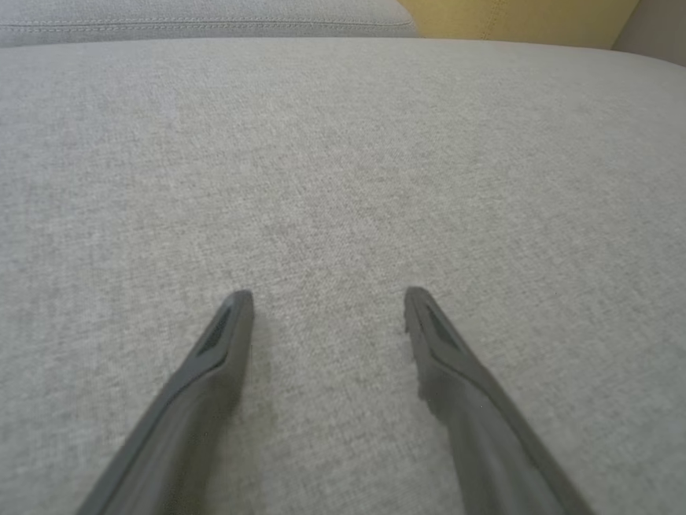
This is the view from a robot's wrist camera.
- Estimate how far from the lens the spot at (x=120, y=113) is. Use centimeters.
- About 16.0 cm
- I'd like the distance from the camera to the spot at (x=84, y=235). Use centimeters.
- About 11.1 cm
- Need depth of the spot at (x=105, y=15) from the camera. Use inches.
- About 14.5 in
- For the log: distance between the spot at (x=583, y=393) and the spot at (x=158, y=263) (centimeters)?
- About 12.4 cm
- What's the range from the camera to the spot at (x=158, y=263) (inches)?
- About 4.3 in
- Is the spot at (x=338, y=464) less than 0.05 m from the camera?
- No
